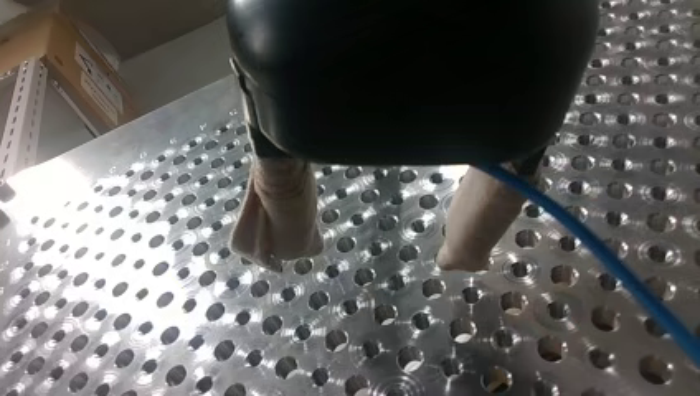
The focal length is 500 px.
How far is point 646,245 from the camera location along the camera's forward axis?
0.17 metres

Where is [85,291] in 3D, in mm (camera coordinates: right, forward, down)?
(-128, 238, 37)

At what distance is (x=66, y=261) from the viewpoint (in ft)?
0.85

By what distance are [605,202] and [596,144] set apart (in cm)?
3.3

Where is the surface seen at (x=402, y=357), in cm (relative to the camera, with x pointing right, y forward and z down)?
(1.6, 17.0, 4.9)

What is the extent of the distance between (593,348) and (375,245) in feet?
0.29

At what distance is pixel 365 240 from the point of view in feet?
0.69

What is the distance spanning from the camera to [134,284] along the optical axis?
0.23 metres

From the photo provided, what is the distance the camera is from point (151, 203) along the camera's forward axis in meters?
0.27

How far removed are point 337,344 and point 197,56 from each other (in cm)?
212.3

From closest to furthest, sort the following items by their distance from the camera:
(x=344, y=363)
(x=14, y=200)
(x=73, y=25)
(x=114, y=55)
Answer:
(x=344, y=363) → (x=14, y=200) → (x=73, y=25) → (x=114, y=55)

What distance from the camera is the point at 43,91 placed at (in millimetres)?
1157

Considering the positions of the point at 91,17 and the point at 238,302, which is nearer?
the point at 238,302

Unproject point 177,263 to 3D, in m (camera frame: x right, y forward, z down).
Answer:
(-0.083, 0.233, 0.023)

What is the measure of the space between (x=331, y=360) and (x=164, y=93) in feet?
6.41

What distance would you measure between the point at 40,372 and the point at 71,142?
1.38 metres

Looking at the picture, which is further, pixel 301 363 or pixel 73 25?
pixel 73 25

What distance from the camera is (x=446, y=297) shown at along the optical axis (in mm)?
180

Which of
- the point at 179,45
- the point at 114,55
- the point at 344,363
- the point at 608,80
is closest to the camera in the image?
the point at 344,363

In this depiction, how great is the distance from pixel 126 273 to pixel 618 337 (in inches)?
8.17

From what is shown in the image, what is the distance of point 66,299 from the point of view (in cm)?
23.8

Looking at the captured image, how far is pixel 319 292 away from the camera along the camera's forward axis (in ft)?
0.65

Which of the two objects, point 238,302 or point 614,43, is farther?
point 614,43
